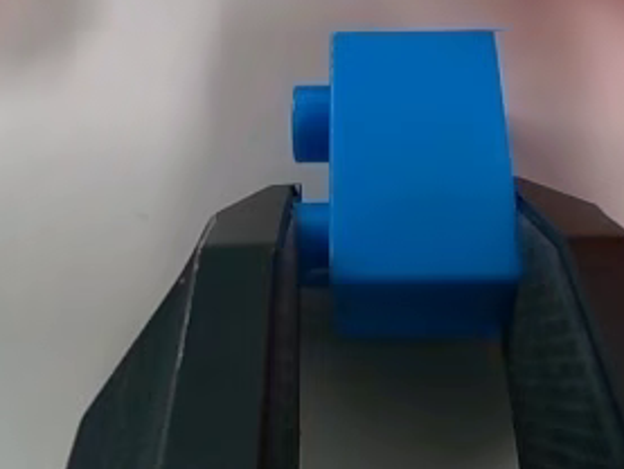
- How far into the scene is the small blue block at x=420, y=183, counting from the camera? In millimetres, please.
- Roughly 85 millimetres.
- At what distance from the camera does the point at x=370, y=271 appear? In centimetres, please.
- The camera is 8.2 centimetres from the point at x=370, y=271.
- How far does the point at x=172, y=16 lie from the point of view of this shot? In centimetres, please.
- About 13.0 centimetres from the camera.
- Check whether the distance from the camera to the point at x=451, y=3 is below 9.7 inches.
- Yes.
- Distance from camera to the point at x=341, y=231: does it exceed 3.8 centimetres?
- Yes.
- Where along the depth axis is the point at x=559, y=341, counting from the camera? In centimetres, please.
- Depth: 7.1 centimetres.
